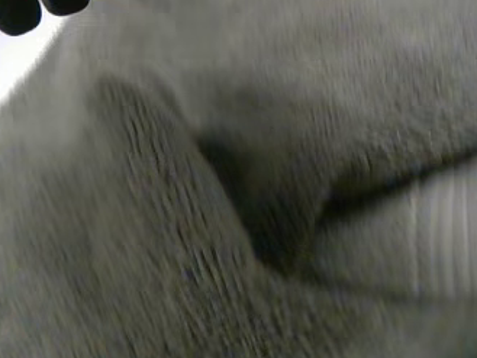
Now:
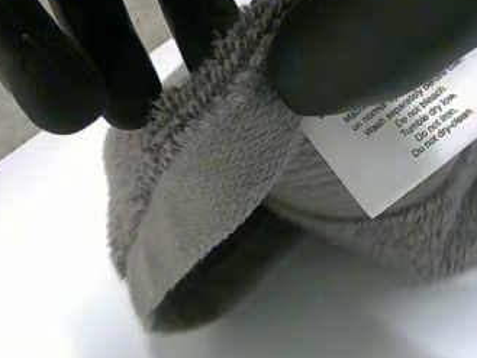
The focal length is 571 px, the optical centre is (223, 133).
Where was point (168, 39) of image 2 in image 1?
out of view
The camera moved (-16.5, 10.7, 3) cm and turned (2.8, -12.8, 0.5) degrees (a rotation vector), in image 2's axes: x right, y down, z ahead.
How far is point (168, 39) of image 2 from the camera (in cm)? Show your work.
Match in image 1: out of view, so can't triangulate
Depth by eye ≈ 67.3 cm
